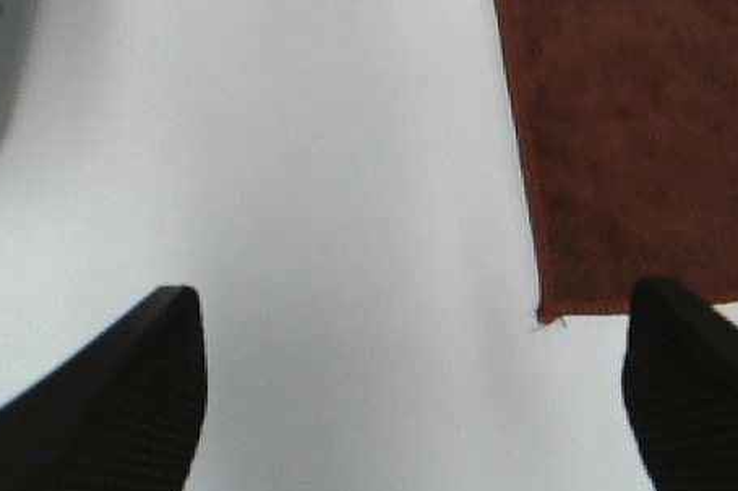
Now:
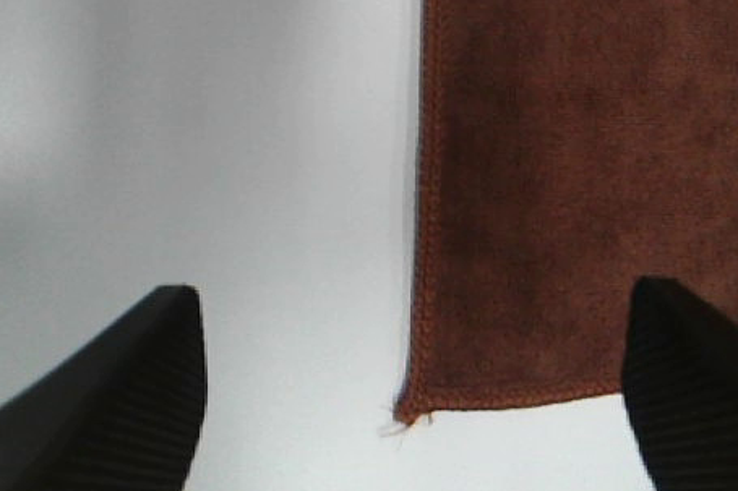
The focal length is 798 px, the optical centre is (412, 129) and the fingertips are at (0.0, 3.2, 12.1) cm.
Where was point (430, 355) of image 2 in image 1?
[553, 276]
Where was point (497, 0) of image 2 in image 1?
[550, 65]
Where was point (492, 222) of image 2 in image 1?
[576, 190]
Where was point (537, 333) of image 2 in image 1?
[626, 262]
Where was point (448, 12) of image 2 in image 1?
[521, 74]
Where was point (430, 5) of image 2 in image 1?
[509, 73]
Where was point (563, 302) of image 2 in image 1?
[640, 242]
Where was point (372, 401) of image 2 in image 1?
[521, 311]
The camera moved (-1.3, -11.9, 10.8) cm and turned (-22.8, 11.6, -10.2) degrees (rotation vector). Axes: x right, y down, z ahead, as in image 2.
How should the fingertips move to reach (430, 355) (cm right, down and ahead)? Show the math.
Same point in image 1: (553, 276)
Lens distortion: small
Without the rotation = (553, 276) rotated by (22.8, -11.6, 10.2) degrees = (390, -37)
Shift in y = -37 - 355 = -392 px
Pixels from centre = -37 - 129 = -166 px
Depth = (focal length * move down - pixels from centre * move ahead) / shift = (798 * (-11.9) - (-166) * 10.8) / (-392) = (-9496.2 - (-1792.8)) / (-392) = -7703.4 / (-392) = 19.7 cm
Right of the camera = (x - centre x) * depth / focal length = (430 - 412) * 19.7 / 798 = 0.4 cm
Down from the camera = (y - centre y) * depth / focal length = (355 - 129) * 19.7 / 798 = 5.6 cm
Offset = (right, down, depth) - fingertips = (0.4, 5.6, 19.7) - (0.0, 3.2, 12.1) = (0.4, 2.4, 7.6) cm
Between the fingers? no
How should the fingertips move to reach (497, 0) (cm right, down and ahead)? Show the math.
Same point in image 1: (550, 65)
Lens distortion: small
Without the rotation = (550, 65) rotated by (22.8, -11.6, 10.2) degrees = (433, -265)
Shift in y = -265 - 0 = -265 px
Pixels from centre = -265 - 129 = -394 px
Depth = (focal length * move down - pixels from centre * move ahead) / shift = (798 * (-11.9) - (-394) * 10.8) / (-265) = (-9496.2 - (-4255.2)) / (-265) = -5241 / (-265) = 19.8 cm
Right of the camera = (x - centre x) * depth / focal length = (497 - 412) * 19.8 / 798 = 2.1 cm
Down from the camera = (y - centre y) * depth / focal length = (0 - 129) * 19.8 / 798 = -3.2 cm
Offset = (right, down, depth) - fingertips = (2.1, -3.2, 19.8) - (0.0, 3.2, 12.1) = (2.1, -6.4, 7.7) cm
Between the fingers? no
